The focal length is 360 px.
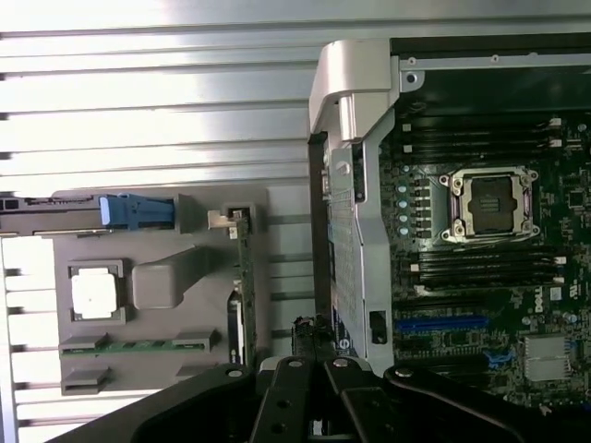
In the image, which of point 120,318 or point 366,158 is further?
point 120,318

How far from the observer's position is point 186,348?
34.8cm

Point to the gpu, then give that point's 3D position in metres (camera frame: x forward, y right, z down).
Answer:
[242, 296], at (0.297, -0.043, 0.058)

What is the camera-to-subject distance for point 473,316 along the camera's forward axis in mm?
365

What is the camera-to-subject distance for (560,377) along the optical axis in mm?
367

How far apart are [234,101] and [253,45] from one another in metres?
0.060

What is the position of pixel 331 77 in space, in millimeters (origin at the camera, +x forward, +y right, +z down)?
(212, 22, -87)

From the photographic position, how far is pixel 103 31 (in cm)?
36.9

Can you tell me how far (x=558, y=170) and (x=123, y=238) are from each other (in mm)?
449

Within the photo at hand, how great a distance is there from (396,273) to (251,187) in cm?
17.0

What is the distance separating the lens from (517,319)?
0.370m

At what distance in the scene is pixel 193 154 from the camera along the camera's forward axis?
37.5cm

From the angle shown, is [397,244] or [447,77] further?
[397,244]

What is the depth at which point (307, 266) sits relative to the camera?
1.253 ft

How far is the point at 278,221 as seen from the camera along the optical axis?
38.0 centimetres

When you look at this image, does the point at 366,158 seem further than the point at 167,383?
No

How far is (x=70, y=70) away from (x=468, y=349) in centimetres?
50.0

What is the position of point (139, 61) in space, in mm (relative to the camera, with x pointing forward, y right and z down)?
(370, -159, -169)
